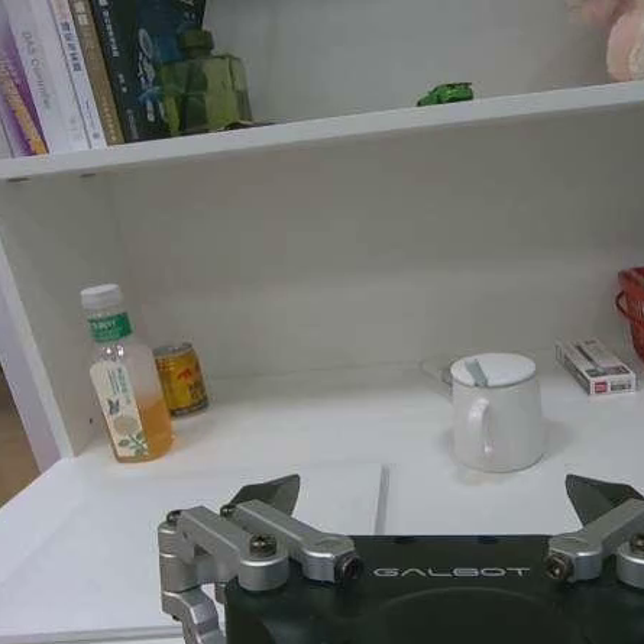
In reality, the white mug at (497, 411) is 8.7 cm wide.
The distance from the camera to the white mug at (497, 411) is 53.5 cm.
